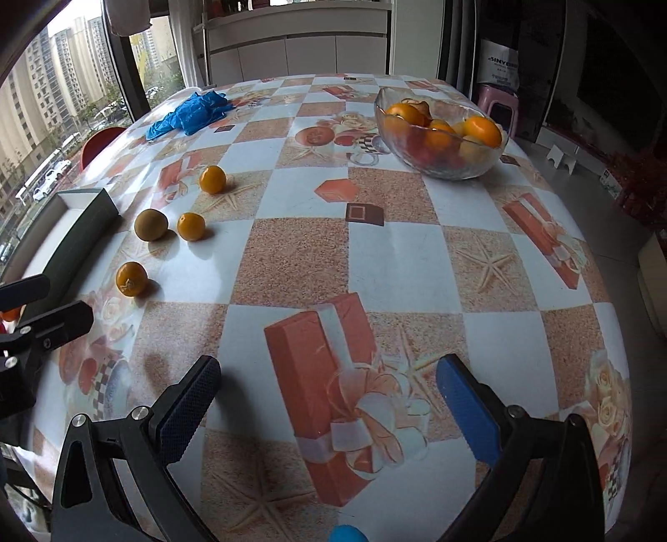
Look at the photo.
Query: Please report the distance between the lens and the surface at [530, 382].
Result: From where the picture was taken, the surface at [530, 382] is about 0.100m away.
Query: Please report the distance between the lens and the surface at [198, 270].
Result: From where the picture was taken, the surface at [198, 270] is about 0.147m away.
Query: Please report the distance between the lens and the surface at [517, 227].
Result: From where the picture was taken, the surface at [517, 227] is about 0.160m away.
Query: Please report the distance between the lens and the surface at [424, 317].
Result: From where the picture was taken, the surface at [424, 317] is about 0.126m away.
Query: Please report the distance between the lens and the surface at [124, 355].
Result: From where the picture was taken, the surface at [124, 355] is about 0.117m away.
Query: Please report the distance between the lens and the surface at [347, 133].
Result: From where the picture was taken, the surface at [347, 133] is about 0.239m away.
